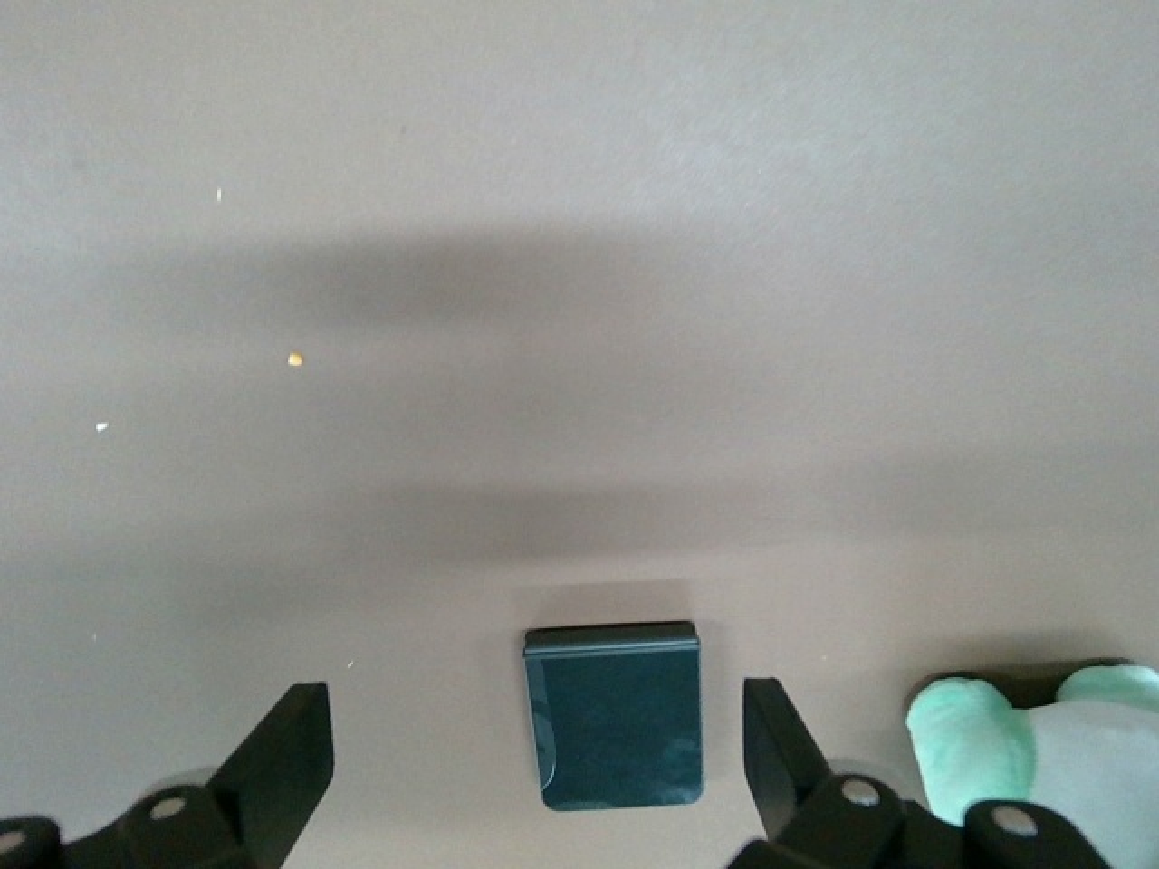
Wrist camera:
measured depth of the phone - 291mm
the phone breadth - 69mm
